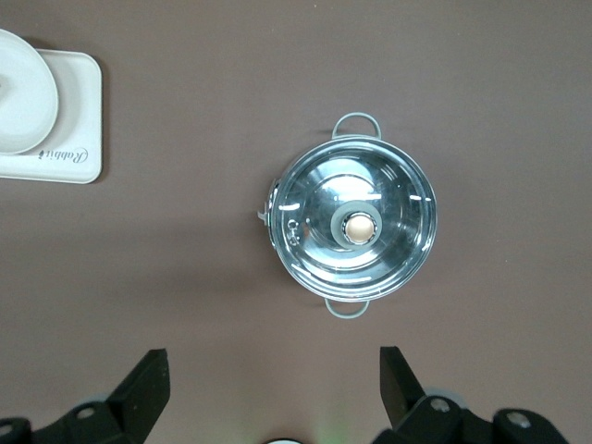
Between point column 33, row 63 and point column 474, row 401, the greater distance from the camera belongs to point column 474, row 401.
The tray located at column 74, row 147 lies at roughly 62.6 centimeters from the camera.
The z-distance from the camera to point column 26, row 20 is 59.9 centimeters.
